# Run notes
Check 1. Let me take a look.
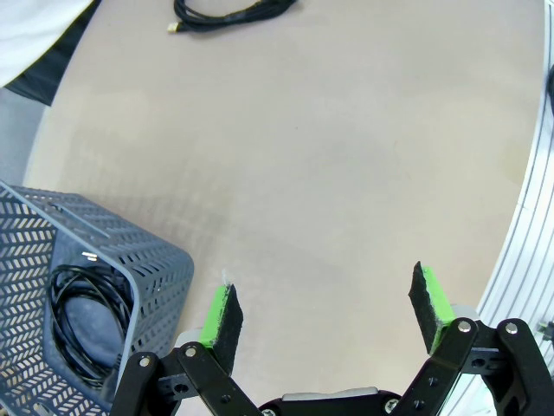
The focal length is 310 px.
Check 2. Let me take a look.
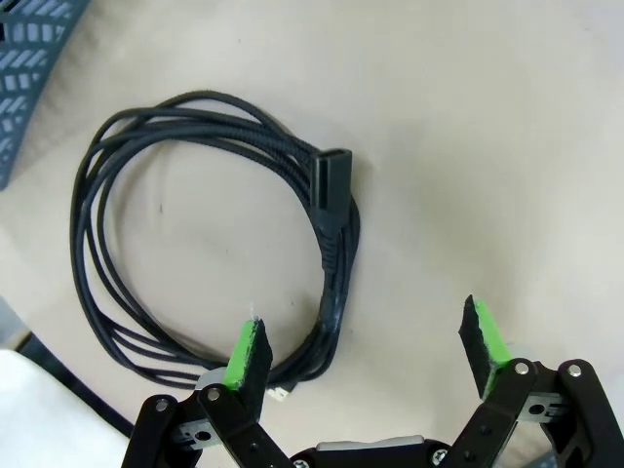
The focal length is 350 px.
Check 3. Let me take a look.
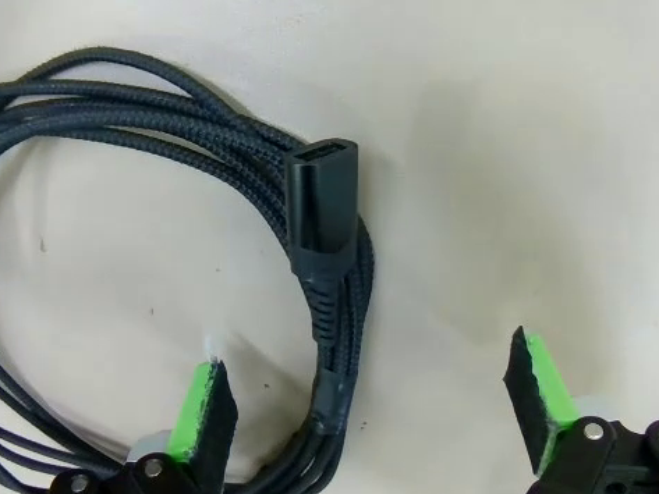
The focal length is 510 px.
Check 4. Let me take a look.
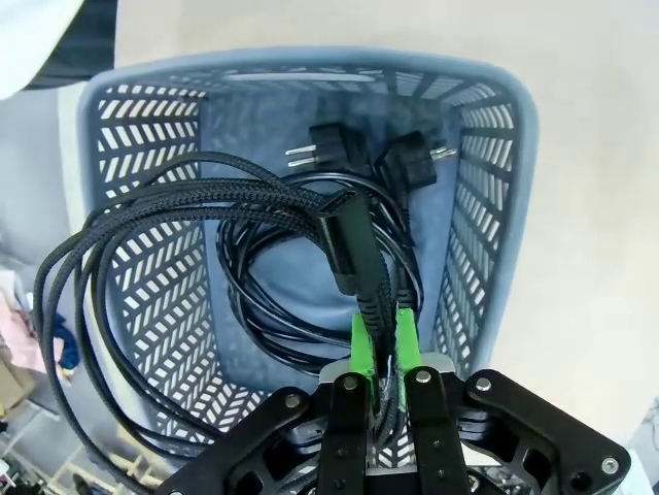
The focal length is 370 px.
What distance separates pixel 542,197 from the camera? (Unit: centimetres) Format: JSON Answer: {"estimate_cm": 25.0}
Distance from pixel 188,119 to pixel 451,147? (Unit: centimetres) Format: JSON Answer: {"estimate_cm": 19.5}
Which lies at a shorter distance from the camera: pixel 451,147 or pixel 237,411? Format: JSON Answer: {"estimate": "pixel 451,147"}
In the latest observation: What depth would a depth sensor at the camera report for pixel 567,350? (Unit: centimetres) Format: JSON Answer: {"estimate_cm": 29.0}
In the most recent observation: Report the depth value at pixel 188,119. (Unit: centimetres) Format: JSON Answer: {"estimate_cm": 25.8}
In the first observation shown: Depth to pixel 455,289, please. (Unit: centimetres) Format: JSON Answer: {"estimate_cm": 28.6}
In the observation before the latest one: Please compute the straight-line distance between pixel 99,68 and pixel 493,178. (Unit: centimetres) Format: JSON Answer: {"estimate_cm": 11.9}
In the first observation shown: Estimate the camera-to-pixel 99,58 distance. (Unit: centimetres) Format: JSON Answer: {"estimate_cm": 33.4}
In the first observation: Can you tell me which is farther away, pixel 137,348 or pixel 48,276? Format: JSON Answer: {"estimate": "pixel 48,276"}
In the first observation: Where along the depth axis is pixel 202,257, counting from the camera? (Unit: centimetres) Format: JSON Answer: {"estimate_cm": 31.8}
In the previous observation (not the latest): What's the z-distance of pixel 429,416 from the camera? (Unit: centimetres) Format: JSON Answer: {"estimate_cm": 17.0}
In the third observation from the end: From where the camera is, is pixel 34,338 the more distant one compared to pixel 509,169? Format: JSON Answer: {"estimate": true}
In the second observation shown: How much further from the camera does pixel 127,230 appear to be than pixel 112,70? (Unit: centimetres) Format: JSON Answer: {"estimate_cm": 3.2}
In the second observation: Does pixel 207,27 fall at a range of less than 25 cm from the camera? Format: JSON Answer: {"estimate": true}
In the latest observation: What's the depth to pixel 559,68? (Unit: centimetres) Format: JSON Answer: {"estimate_cm": 21.3}
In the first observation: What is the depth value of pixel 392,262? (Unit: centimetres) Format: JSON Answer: {"estimate_cm": 29.4}
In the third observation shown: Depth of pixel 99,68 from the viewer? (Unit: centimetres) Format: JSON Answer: {"estimate_cm": 13.1}
